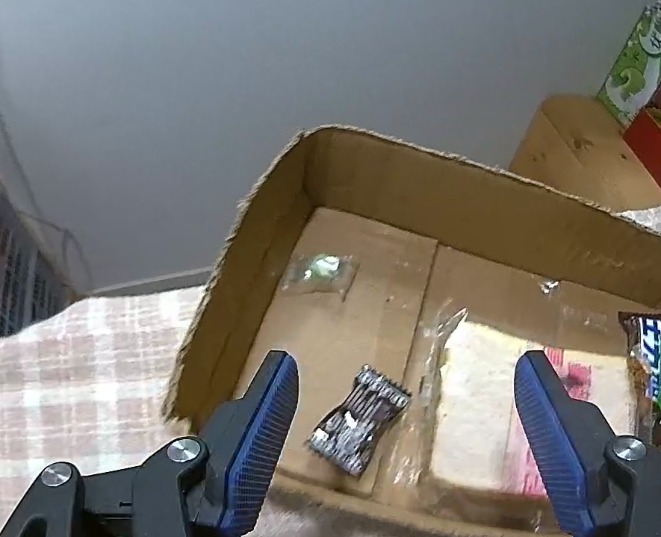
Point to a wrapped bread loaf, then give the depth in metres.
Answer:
(483, 409), 0.185 metres

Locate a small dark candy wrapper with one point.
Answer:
(360,416)

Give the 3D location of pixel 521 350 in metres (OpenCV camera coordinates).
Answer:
(0.088, 0.040, 0.199)

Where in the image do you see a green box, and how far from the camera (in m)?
[651, 50], 0.606 m

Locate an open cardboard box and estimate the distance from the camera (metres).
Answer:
(295, 186), 0.246 metres

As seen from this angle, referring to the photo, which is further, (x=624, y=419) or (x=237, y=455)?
(x=624, y=419)

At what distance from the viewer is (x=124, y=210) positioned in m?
0.741

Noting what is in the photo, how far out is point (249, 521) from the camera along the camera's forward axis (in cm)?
7.8

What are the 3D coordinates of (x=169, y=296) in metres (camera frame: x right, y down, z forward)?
(-0.092, 0.017, 0.251)

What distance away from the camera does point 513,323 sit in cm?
24.3

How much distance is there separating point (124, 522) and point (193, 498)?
16mm

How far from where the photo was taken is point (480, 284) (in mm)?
256

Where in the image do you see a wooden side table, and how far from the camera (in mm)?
(573, 147), 709 mm

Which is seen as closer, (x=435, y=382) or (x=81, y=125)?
(x=435, y=382)

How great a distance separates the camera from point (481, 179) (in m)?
0.227

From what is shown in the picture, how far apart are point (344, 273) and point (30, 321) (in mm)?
696

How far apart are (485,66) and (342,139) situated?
0.554 meters

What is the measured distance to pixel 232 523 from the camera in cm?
7.0

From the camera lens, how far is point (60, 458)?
7.62 inches

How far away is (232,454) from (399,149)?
0.184 metres

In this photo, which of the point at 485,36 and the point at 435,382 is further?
the point at 485,36

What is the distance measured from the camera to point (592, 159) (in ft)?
2.242

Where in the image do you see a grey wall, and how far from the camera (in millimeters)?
(305, 4), 511 millimeters
